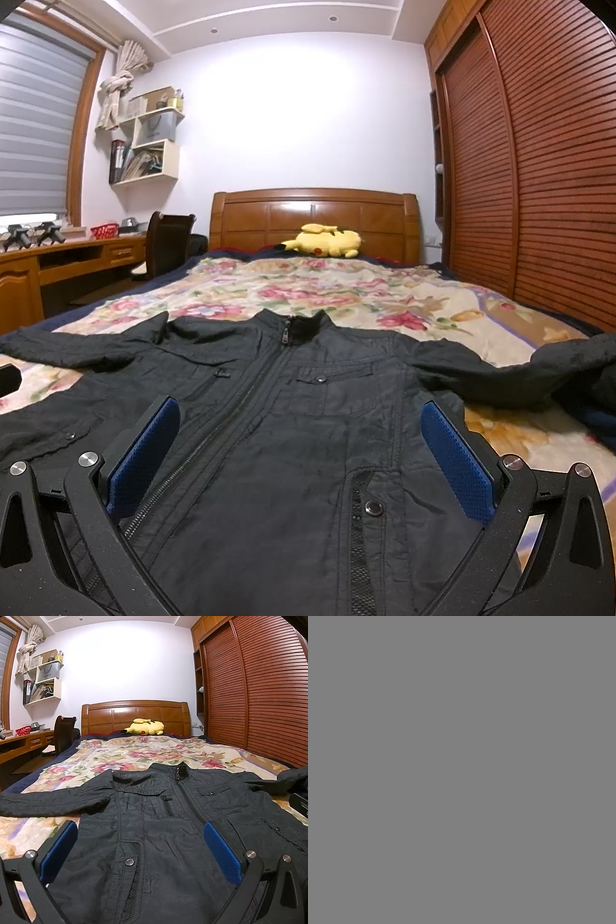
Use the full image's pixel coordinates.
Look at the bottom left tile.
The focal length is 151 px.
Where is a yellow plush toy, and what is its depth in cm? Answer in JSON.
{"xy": [145, 727], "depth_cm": 166.5}
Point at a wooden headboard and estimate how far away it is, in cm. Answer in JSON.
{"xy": [135, 714], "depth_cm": 182.2}
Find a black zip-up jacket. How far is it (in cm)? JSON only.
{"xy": [155, 816], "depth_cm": 33.0}
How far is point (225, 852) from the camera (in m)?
0.070
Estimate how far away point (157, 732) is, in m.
1.687
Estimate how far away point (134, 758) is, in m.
0.921
